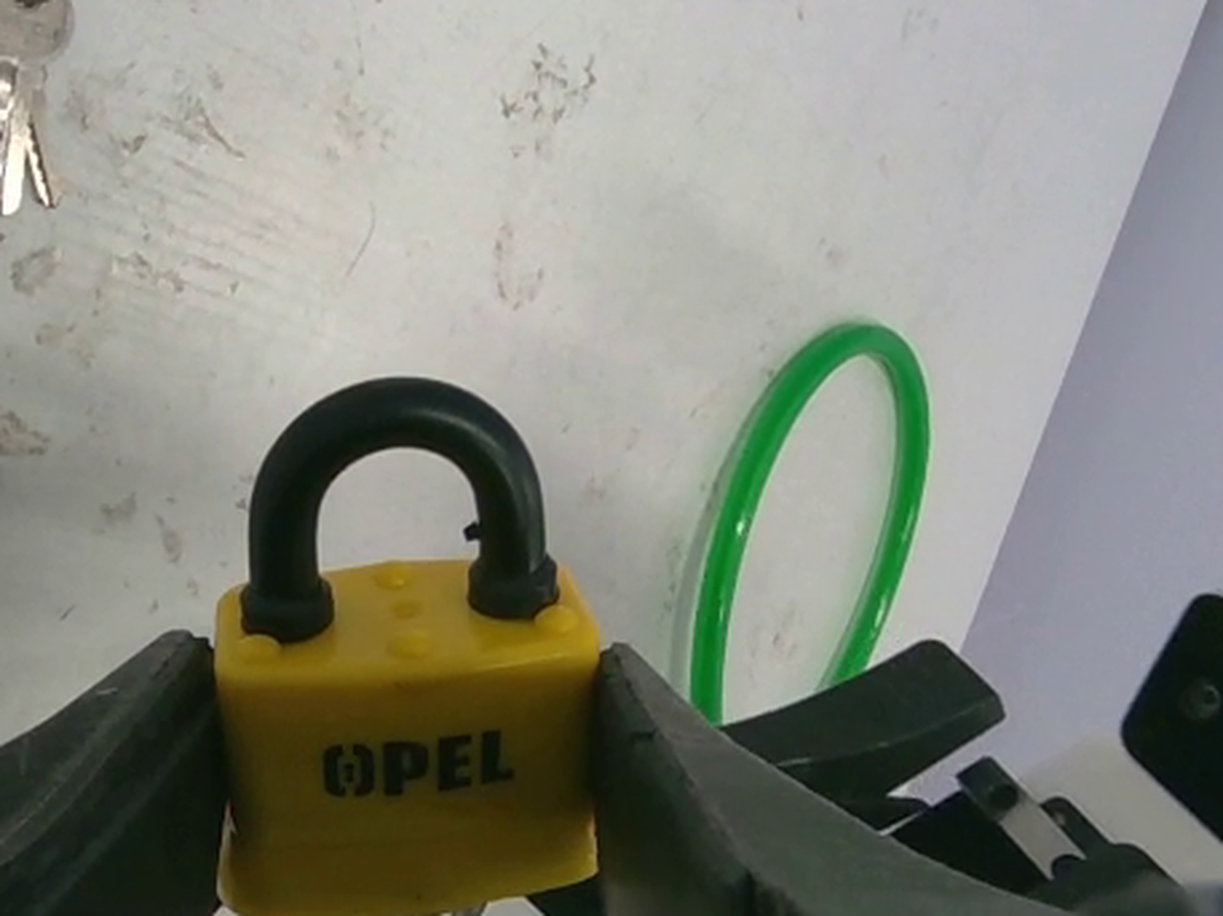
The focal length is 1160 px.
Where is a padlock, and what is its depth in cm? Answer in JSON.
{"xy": [405, 673], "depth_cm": 12.6}
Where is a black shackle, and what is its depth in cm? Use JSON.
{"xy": [381, 413], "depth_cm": 12.5}
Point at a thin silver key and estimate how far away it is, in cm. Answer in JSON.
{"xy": [20, 33], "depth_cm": 20.5}
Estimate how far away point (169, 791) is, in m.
0.110
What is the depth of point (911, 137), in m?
0.464
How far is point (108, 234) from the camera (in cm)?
23.2
